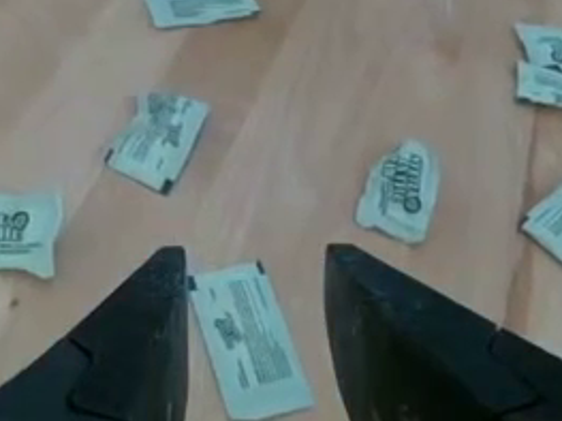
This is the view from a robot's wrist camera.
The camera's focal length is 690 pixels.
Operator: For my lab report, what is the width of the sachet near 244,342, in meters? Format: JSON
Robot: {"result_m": 0.03}
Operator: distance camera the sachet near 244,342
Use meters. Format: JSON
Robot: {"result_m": 0.27}
